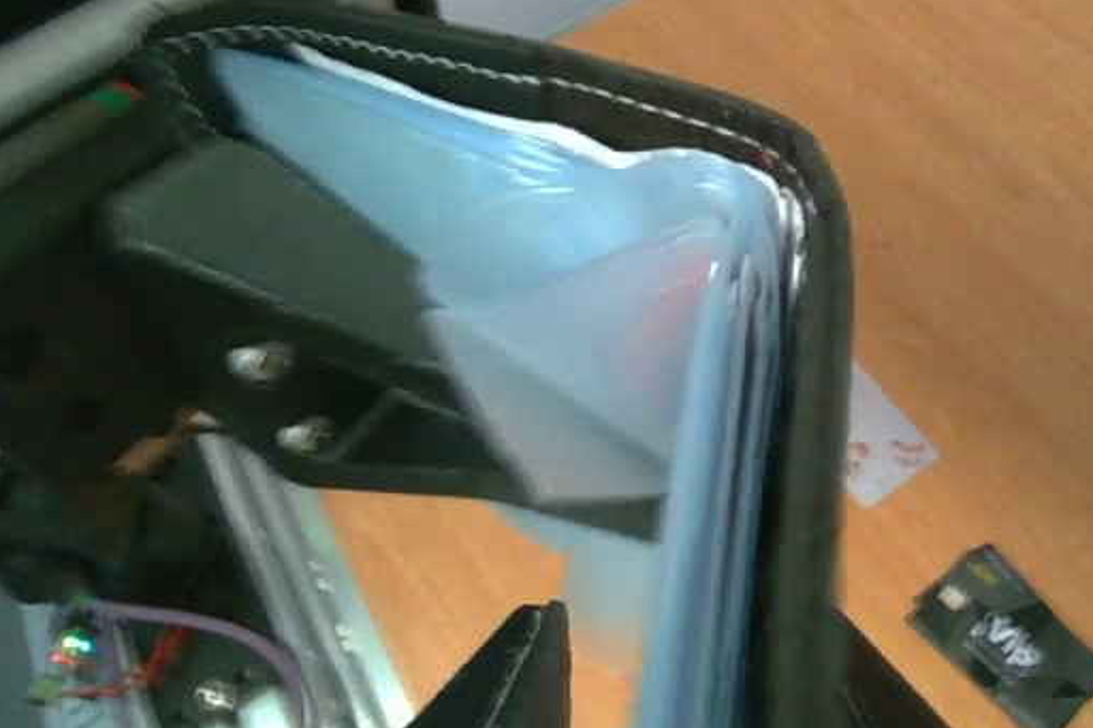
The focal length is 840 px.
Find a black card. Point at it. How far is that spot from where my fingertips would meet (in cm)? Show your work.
Where the fingertips would meet: at (676, 648), depth ≈ 9.5 cm
Black card: at (983, 613), depth ≈ 42.3 cm
Forward = object depth − fingertip depth = 42.3 − 9.5 = 32.8 cm
Right of the fingertips ≈ 15.7 cm
Down from the fingertips ≈ 9.9 cm
Straight-line distance = √(forward² + right² + down²) = √(32.8² + 15.7² + 9.9²) = 37.7 cm
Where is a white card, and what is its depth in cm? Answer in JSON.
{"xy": [886, 451], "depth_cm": 47.1}
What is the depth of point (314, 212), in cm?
10.7
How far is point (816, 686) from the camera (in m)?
0.068
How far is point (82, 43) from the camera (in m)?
0.113
